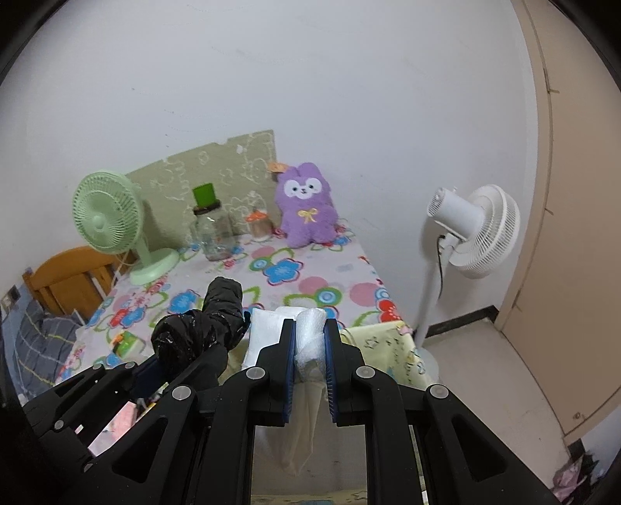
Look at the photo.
Which direction, right or left, gets the purple plush bunny at 302,199 over to the white fan at 481,225?
right
hey, in this photo is the white fan at 481,225 on the left or right side of the green desk fan at 108,211?
right
Would the gripper, opening to 9 cm, be wide enough for the purple plush bunny at 302,199?
no
